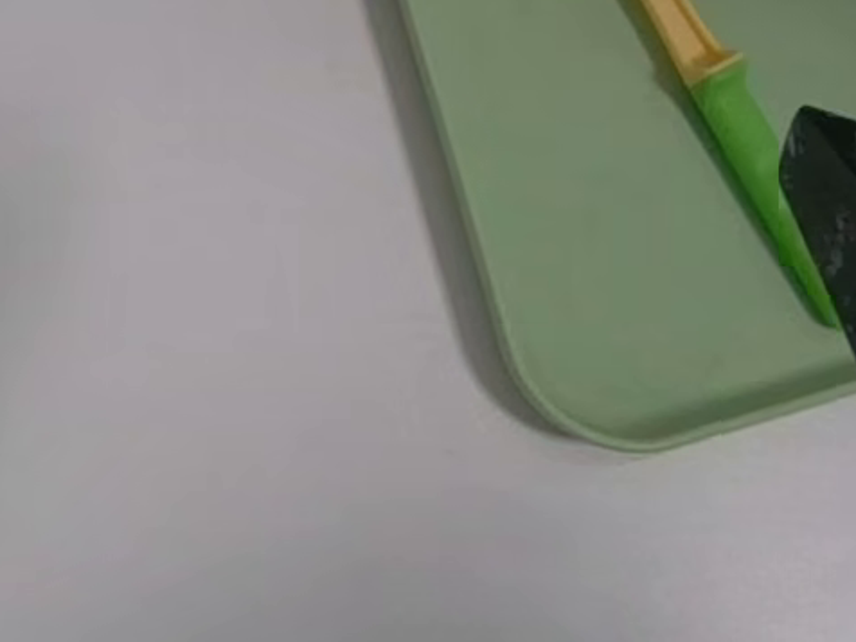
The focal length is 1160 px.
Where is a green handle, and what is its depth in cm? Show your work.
Position in the image: (720, 96)
Endpoints: (714, 72), (832, 325)
Size in pixels = √((832 - 714)² + (325 - 72)²) = 279 px
Actual size ≈ 7.4 cm
Distance = focal length · actual size / size in pixels = 1160 · 7.4 / 279 = 30.8 cm
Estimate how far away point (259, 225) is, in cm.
30.1
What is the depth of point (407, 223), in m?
0.305
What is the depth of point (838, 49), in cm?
32.8
